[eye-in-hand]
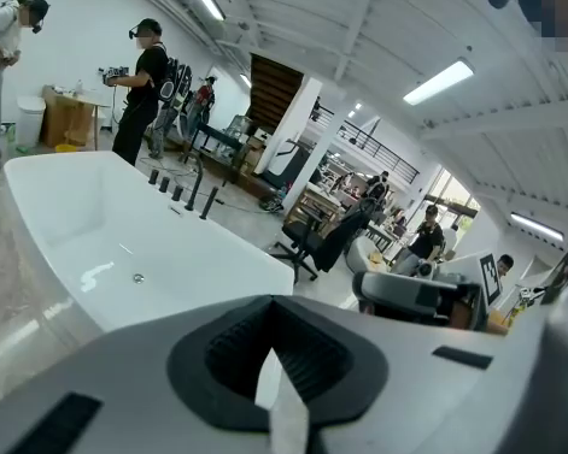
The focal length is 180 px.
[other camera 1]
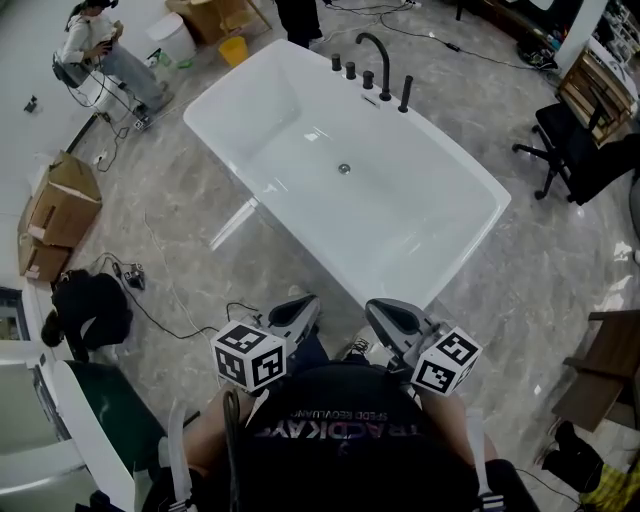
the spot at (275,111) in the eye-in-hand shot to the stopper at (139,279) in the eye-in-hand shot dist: 4.58m
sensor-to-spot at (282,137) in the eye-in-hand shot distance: 3.47m
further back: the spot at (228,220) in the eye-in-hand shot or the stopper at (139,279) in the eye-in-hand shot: The spot at (228,220) in the eye-in-hand shot
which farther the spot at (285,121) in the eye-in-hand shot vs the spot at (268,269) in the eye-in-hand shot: The spot at (285,121) in the eye-in-hand shot
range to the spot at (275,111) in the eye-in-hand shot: 4.03m
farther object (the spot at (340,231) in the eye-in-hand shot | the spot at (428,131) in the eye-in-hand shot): The spot at (428,131) in the eye-in-hand shot
